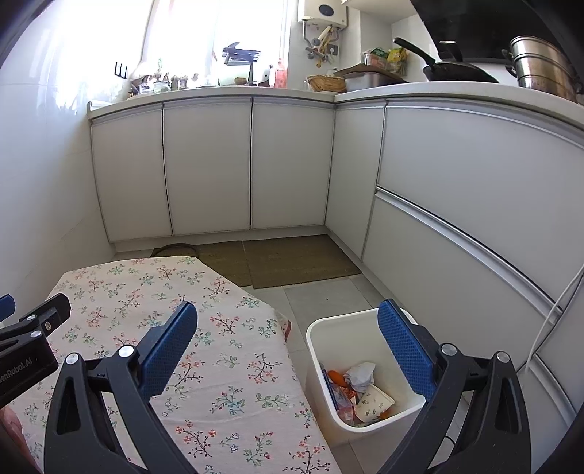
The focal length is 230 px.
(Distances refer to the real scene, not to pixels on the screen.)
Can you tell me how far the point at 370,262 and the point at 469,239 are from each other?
1.543 feet

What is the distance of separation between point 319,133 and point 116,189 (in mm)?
1040

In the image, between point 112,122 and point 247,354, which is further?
point 112,122

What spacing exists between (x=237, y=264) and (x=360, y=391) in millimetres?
749

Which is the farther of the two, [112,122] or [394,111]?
[112,122]

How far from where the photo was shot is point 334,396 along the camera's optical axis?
0.43 metres

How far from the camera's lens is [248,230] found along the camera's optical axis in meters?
1.17

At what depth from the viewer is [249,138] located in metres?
0.94

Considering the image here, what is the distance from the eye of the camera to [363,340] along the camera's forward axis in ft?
1.42

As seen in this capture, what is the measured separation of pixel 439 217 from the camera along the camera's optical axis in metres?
0.51

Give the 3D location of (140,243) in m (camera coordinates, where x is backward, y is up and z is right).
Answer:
(-1.032, -0.012, -0.794)

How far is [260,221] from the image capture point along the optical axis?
1.15 m

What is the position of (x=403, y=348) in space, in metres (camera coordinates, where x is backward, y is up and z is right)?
(-0.079, -0.045, 0.049)

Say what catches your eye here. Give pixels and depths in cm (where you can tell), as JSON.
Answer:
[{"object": "cluttered counter", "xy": [364, 84], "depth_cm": 72.4}, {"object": "cloth", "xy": [153, 292], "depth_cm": 42.1}, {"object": "white bin", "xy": [317, 350]}]

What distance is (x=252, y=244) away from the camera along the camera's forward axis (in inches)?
46.33

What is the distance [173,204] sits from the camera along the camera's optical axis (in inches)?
38.38

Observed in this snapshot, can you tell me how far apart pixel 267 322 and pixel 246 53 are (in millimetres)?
1426

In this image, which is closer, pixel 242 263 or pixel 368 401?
pixel 368 401
